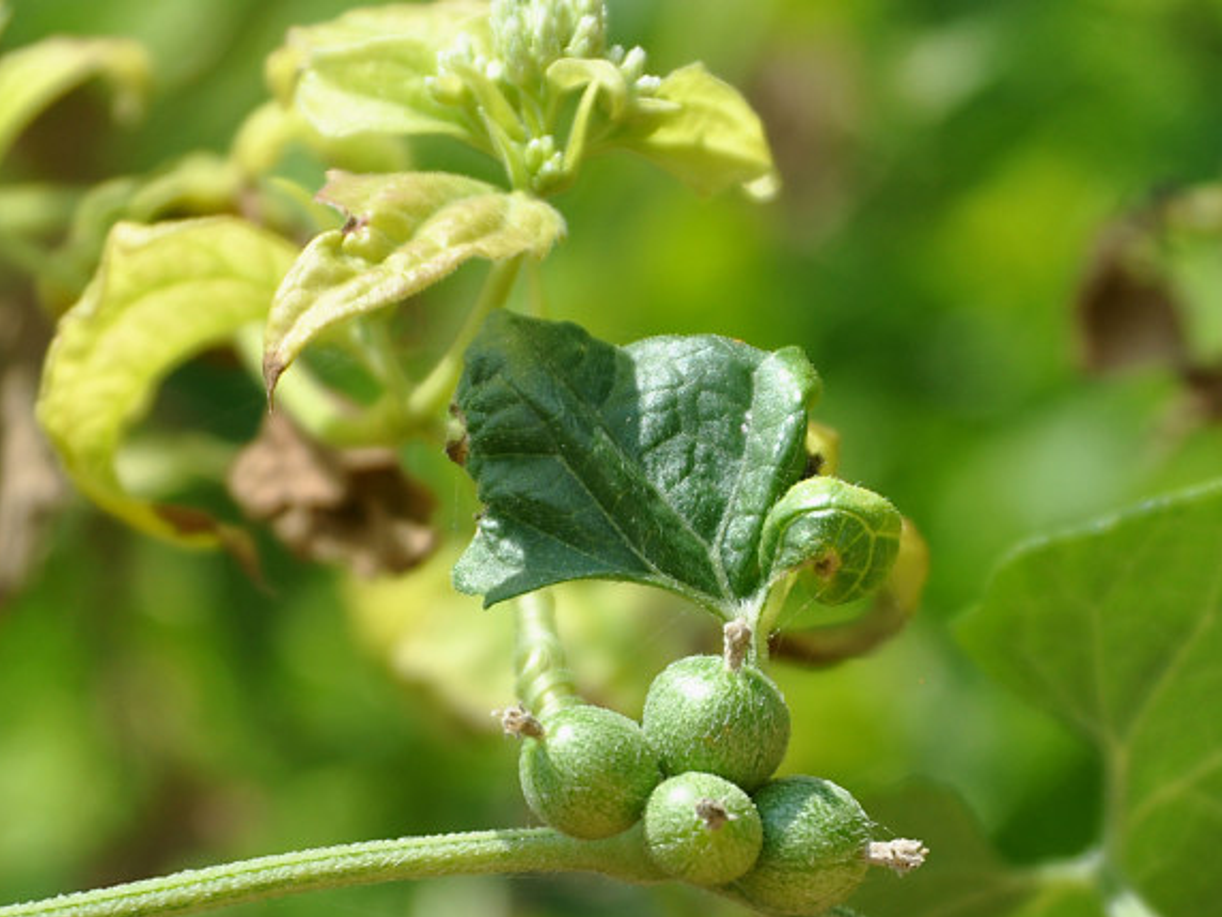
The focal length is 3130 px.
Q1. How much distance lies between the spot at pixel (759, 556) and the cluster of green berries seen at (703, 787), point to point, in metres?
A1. About 0.018 m.

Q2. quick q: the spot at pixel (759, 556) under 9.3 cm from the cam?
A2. No

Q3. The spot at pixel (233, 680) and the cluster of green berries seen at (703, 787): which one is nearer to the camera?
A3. Should be the cluster of green berries seen at (703, 787).

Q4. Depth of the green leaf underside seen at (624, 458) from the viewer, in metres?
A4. 0.195 m from the camera.

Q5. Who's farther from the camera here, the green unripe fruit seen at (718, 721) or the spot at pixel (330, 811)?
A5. The spot at pixel (330, 811) sits farther back.

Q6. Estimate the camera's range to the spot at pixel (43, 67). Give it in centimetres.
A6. Somewhere near 23.7 cm.

